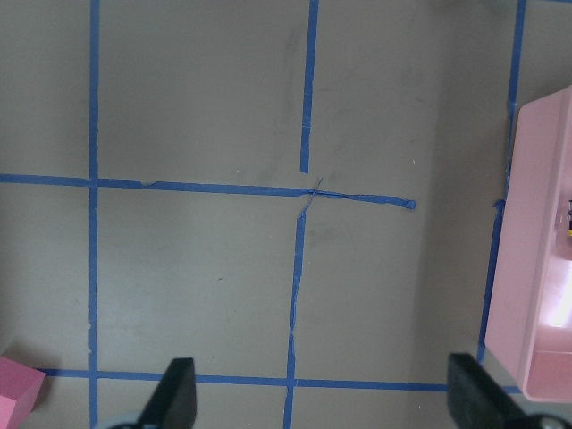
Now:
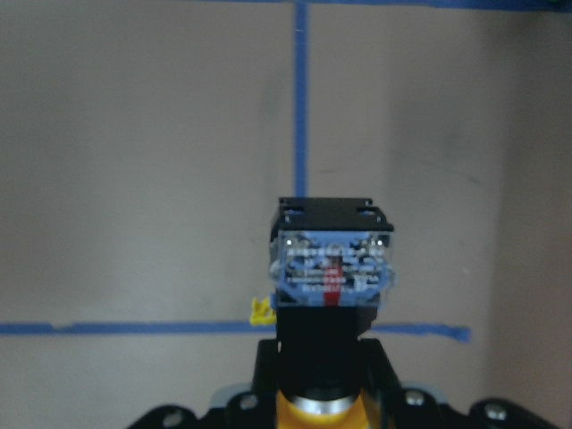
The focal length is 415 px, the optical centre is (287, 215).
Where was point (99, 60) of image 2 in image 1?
[188, 13]
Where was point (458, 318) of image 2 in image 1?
[408, 194]
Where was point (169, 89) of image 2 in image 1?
[229, 33]
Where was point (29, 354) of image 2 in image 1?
[127, 200]
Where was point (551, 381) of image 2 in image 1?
[472, 243]
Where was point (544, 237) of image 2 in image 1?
[465, 141]
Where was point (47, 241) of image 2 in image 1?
[146, 125]
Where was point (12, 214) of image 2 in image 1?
[126, 106]
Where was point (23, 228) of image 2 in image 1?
[132, 116]
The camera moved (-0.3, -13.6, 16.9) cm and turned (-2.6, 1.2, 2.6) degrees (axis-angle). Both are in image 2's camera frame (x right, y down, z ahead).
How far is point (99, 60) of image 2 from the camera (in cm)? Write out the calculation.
In image 1: (188, 13)
Lens distortion: small
With the camera's turn undone = (188, 13) rotated by (2.6, -1.2, -2.6) degrees = (167, -7)
Disparity in x = 167 - 99 = 68 px
Pixels from centre = 167 - 287 = -120 px
Depth = (focal length * move right - pixels from centre * move ahead) / disparity = (415 * (-0.3) - (-120) * 16.9) / 68 = (-124.5 - (-2028)) / 68 = 1903.5 / 68 = 28.0 cm
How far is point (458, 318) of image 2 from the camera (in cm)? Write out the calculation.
In image 1: (408, 194)
Lens distortion: small
With the camera's turn undone = (408, 194) rotated by (2.6, -1.2, -2.6) degrees = (398, 170)
Disparity in y = 170 - 318 = -148 px
Pixels from centre = 170 - 215 = -45 px
Depth = (focal length * move down - pixels from centre * move ahead) / disparity = (415 * (-13.6) - (-45) * 16.9) / (-148) = (-5644 - (-760.5)) / (-148) = -4883.5 / (-148) = 33.0 cm
